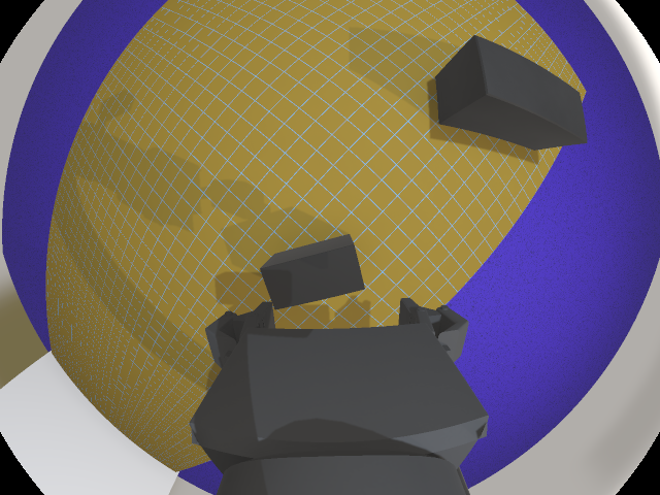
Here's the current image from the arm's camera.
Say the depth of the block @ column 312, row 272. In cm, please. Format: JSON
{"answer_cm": 19.9}

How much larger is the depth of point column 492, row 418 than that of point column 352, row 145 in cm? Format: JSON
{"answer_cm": 111.7}

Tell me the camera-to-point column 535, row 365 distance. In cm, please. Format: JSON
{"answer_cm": 122.0}

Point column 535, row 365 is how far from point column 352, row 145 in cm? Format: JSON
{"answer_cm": 220.7}

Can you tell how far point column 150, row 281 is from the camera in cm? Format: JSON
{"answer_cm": 26.6}

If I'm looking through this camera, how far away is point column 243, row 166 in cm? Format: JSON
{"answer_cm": 23.4}

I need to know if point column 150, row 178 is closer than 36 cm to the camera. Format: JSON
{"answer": true}

